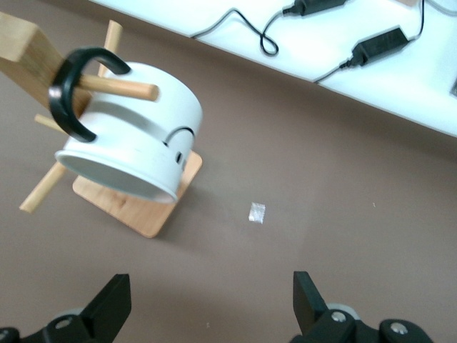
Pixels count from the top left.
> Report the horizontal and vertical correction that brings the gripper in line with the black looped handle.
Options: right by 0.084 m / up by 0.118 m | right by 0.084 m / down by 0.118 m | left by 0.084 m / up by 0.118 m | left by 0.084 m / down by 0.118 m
left by 0.084 m / up by 0.118 m
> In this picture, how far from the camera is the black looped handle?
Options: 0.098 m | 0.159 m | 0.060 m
0.159 m
